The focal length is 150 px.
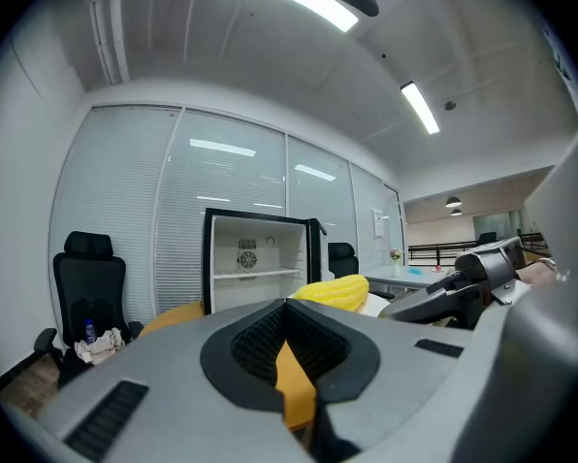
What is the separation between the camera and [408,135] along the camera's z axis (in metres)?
2.36

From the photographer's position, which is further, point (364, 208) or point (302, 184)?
point (364, 208)

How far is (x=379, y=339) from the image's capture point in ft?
0.17

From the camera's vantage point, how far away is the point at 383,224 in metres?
2.29

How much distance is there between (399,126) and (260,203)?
129.58 inches

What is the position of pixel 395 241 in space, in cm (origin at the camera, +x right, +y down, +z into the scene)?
(210.8, 19.8, 254.9)

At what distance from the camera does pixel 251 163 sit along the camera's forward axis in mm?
1174

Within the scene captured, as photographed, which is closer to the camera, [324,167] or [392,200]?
[324,167]

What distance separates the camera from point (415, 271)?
4.497 feet

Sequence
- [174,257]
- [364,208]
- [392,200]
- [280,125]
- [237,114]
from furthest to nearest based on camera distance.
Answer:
[392,200] → [364,208] → [280,125] → [237,114] → [174,257]

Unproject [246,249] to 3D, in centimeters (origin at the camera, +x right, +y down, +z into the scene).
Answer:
(-19.3, 8.5, 65.2)

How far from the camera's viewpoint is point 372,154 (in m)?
2.45

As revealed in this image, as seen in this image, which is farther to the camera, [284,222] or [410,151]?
[410,151]

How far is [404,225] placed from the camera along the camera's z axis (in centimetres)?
294.1

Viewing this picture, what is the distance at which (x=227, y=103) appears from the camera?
3.593ft

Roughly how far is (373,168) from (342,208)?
1.43m

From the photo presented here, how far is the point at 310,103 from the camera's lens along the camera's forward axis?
5.635 ft

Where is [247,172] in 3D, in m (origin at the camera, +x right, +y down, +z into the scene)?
(-0.345, -0.498, 1.147)

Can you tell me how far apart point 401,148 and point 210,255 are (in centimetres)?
443.1

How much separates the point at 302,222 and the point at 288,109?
5.671ft

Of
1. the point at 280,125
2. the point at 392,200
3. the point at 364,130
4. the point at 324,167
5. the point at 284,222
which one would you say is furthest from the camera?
the point at 392,200

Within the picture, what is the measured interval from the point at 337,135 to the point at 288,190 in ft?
4.59

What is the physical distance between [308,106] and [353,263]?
2.15m
